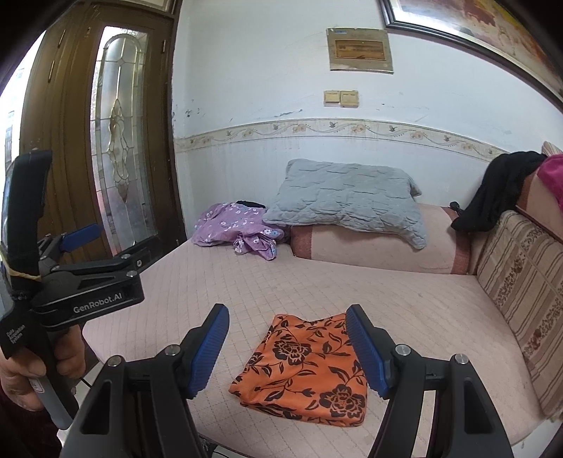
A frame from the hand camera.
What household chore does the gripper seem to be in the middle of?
Folding or tidying fabric
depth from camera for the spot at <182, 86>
102.3cm
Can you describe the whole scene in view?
A black gripper reaches over a wide, pale pink padded surface with an orange floral cloth lying on it. A grey quilted pillow, a bunched purple cloth and some dark fabric lie around the far edges. Behind them are a white wall with a decorative border and a wooden door with patterned glass.
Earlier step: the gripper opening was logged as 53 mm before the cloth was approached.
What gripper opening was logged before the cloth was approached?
The logged gripper opening was 53 mm.
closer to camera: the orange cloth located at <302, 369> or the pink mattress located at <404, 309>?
The orange cloth
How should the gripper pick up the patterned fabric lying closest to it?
Pinch an edge or corner and lift gently
